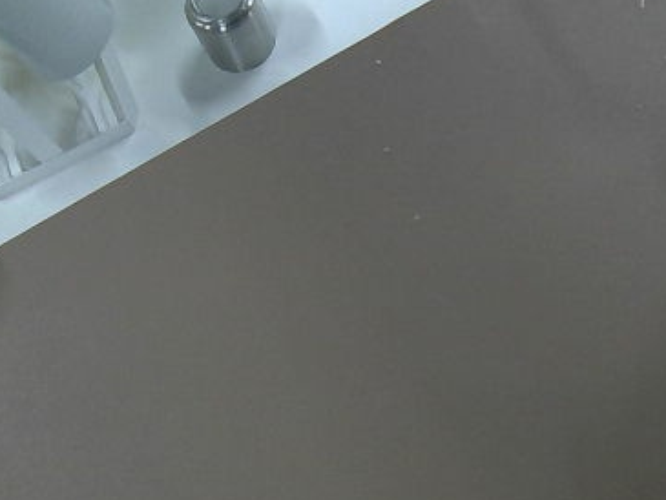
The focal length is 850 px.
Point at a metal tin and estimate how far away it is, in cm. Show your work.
Position in the image: (225, 10)
Edges: (198, 37), (261, 5)
Apparent span = √((261 − 198)² + (37 − 5)²) = 71 px
Physical span ≈ 5.3 cm
Distance from the camera = focal length × physical span ÷ apparent span = 850 × 5.3 ÷ 71 = 63.5 cm
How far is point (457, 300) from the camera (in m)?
0.473
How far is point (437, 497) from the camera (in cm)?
44.3
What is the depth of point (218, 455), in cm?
47.0
